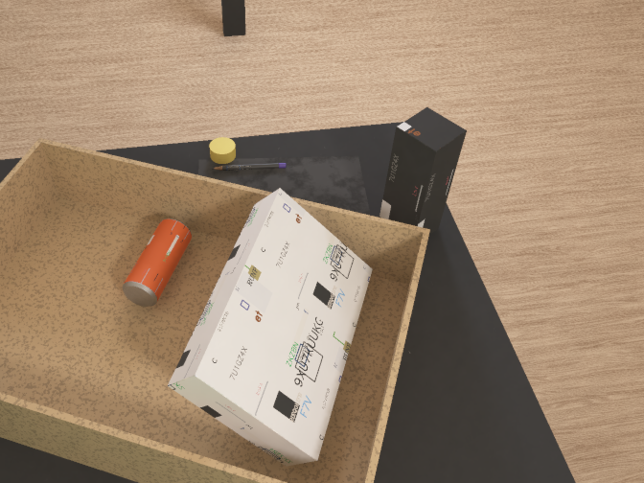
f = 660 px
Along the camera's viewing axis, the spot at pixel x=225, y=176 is 1.13 m out.
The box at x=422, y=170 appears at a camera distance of 0.93 m.
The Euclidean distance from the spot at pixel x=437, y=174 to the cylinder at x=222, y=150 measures 0.39 m.
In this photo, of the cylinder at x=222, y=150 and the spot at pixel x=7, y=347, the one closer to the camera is the spot at pixel x=7, y=347.
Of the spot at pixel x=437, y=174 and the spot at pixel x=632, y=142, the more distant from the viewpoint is the spot at pixel x=632, y=142.
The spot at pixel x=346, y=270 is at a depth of 0.91 m.
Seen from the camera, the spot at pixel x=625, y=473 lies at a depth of 1.72 m.
